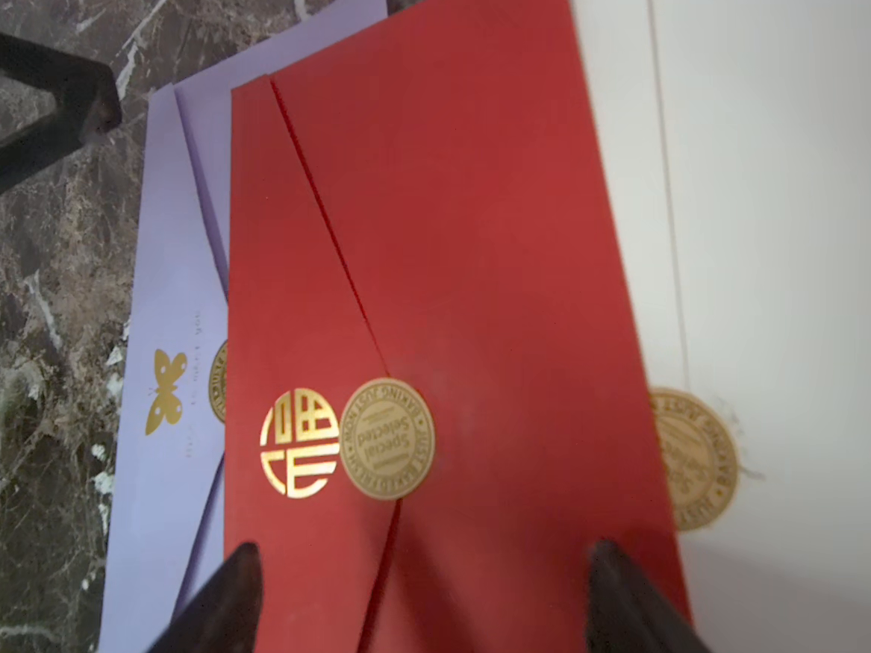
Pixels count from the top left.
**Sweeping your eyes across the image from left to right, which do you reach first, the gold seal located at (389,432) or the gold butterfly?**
The gold butterfly

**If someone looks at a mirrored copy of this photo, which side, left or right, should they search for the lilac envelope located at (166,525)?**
Right

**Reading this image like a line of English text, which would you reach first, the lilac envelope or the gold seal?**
The lilac envelope

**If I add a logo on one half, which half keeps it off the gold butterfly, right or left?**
Right

